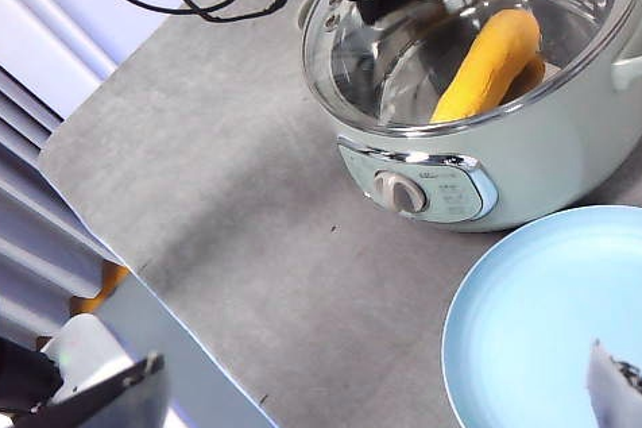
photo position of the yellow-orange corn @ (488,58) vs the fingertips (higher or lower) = higher
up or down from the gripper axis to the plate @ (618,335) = down
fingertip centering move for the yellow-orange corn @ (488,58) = right: 7.9 cm, up: 4.3 cm
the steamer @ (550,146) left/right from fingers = right: 10.6 cm
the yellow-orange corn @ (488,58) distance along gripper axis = 35.8 cm
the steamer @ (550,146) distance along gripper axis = 26.8 cm
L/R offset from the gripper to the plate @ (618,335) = right: 15.4 cm
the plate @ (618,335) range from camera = 39.9 cm
